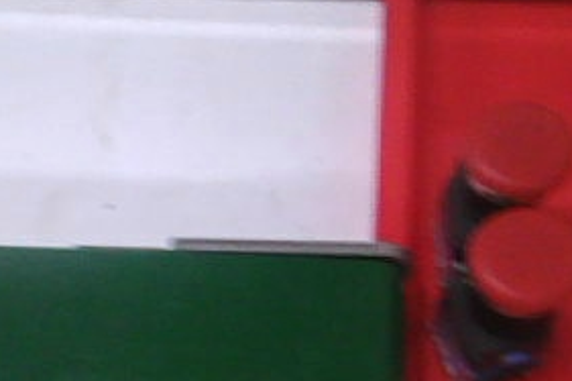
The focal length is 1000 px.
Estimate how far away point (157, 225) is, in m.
0.413
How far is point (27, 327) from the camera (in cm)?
31.8
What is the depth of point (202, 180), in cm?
42.2
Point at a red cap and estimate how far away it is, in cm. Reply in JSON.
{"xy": [526, 253], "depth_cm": 31.6}
